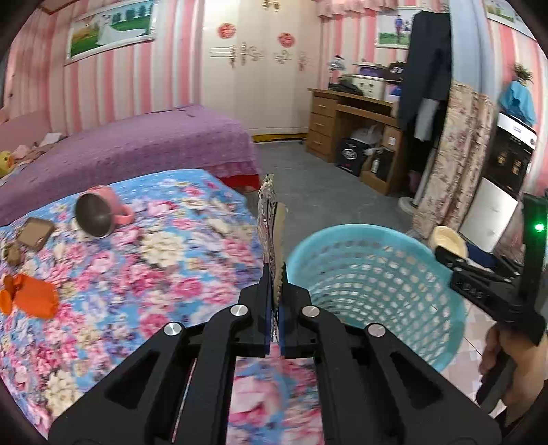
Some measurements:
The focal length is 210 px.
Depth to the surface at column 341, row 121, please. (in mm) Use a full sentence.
The estimated depth of the surface at column 341, row 121 from the camera is 1811 millimetres.
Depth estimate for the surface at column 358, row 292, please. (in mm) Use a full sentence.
The camera depth at the surface at column 358, row 292 is 363 millimetres.
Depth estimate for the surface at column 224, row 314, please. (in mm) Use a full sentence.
In camera coordinates, the surface at column 224, row 314 has a depth of 74 millimetres.
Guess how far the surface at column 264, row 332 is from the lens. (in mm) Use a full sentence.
Seen from the camera, the surface at column 264, row 332 lies at a depth of 71 millimetres.
